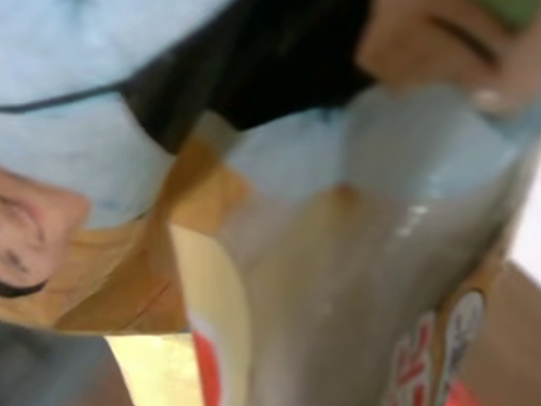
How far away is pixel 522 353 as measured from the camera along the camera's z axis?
0.750m

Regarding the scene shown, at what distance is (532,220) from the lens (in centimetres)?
66.9

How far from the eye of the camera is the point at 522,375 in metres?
0.739

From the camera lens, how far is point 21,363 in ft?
1.513

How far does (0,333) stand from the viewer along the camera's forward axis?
454mm

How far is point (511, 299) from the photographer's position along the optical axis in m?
0.766

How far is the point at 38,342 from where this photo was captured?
1.542 feet

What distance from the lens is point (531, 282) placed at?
79.5cm
